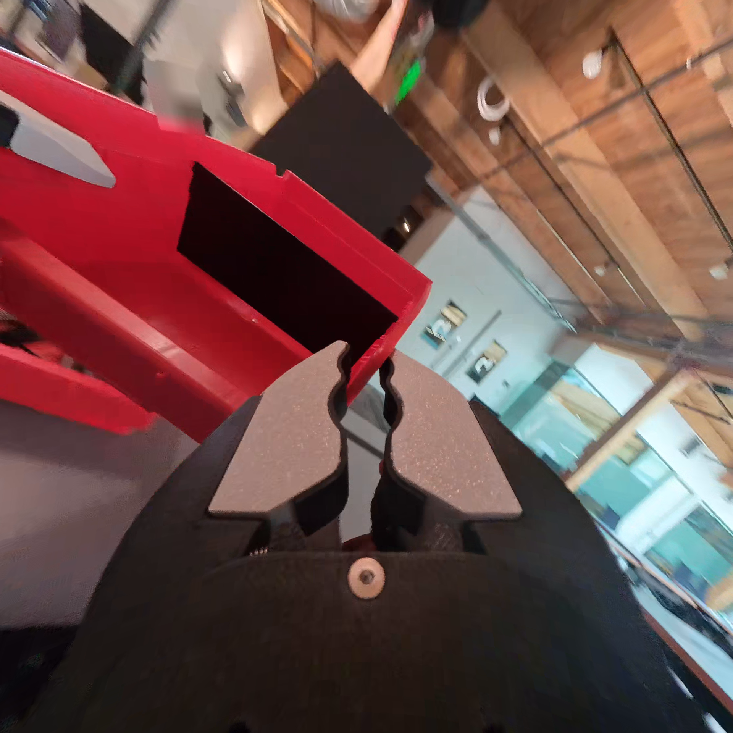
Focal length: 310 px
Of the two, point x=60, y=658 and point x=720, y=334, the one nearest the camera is point x=60, y=658.
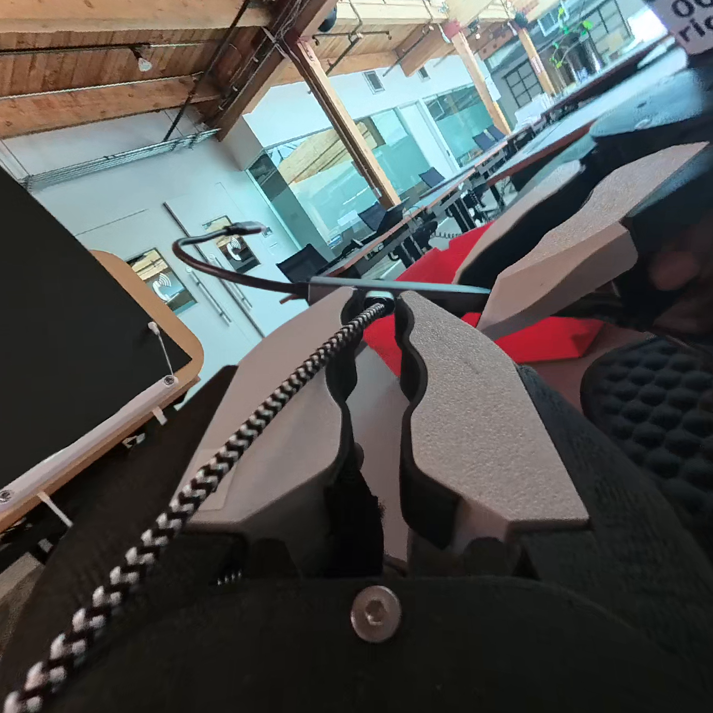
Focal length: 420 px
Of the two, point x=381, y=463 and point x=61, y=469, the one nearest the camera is point x=381, y=463.
